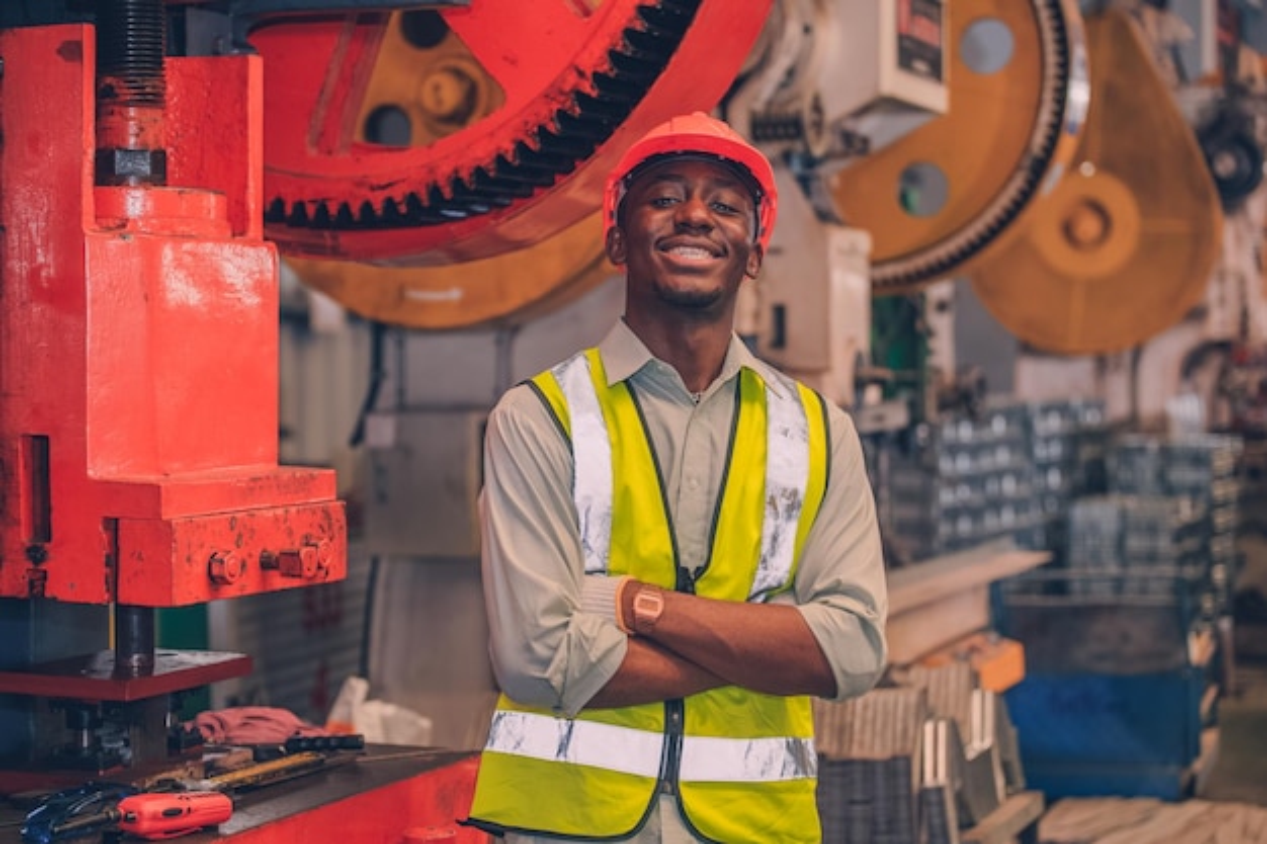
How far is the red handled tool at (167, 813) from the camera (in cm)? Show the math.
Opposite edges: (117, 816), (232, 813)
True size parallel to the image plane: about 14.2 cm
Size in pixels = sqrt((232 - 117)^2 + (816 - 813)^2) = 115 px
Focal length: about 1840 px
Depth = focal length * true size / size in pixels = 1840 * 14.2 / 115 = 227.2 cm
